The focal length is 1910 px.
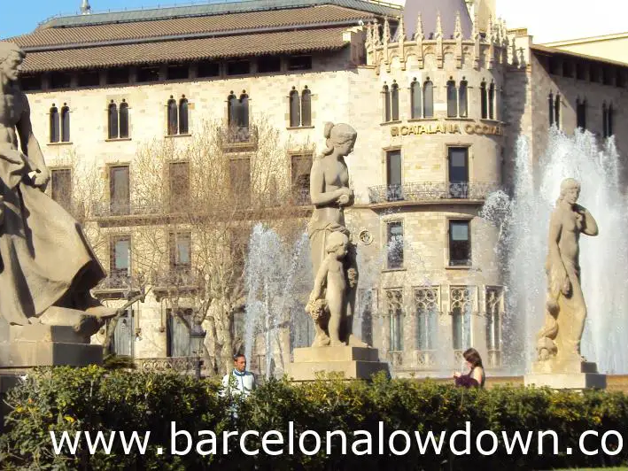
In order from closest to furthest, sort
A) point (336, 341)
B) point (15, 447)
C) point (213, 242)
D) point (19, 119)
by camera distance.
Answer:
point (15, 447) → point (19, 119) → point (336, 341) → point (213, 242)

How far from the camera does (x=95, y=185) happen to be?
7866 centimetres

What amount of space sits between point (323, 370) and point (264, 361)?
55.2 meters

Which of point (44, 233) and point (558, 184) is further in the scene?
point (558, 184)

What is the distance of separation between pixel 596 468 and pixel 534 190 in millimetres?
56959

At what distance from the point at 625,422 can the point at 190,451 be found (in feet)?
23.9

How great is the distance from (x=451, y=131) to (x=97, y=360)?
196 feet

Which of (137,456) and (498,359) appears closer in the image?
(137,456)

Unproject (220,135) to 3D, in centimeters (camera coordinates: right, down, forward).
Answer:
(-378, -405, 7698)

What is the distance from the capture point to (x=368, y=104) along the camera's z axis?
7753cm

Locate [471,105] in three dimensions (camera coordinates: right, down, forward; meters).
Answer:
(6.29, -5.17, 75.94)

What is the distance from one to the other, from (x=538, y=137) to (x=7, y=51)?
205ft

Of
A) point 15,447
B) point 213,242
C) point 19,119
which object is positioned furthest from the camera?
point 213,242

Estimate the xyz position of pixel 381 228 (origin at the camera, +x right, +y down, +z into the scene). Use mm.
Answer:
(2699, -266, 76458)

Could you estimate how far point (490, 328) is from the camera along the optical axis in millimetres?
74737

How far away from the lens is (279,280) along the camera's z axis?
72.5 metres

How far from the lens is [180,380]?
1625 centimetres

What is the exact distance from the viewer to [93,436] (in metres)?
14.9

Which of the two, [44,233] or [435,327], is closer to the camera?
[44,233]

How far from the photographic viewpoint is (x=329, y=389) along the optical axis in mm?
18236

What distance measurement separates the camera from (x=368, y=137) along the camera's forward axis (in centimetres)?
7735

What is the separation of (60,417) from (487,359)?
6018 centimetres

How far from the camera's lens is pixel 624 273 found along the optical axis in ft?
249
